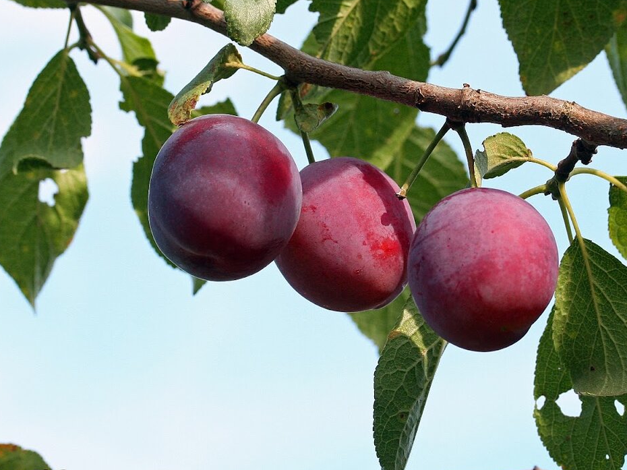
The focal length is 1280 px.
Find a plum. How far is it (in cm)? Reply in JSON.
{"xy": [223, 198], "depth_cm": 31.5}
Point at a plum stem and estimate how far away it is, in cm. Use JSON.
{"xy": [423, 160], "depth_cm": 34.8}
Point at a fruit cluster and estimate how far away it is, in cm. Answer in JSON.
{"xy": [348, 235], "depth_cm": 34.2}
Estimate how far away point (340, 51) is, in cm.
42.3
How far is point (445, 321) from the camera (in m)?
0.320
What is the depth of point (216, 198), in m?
0.314
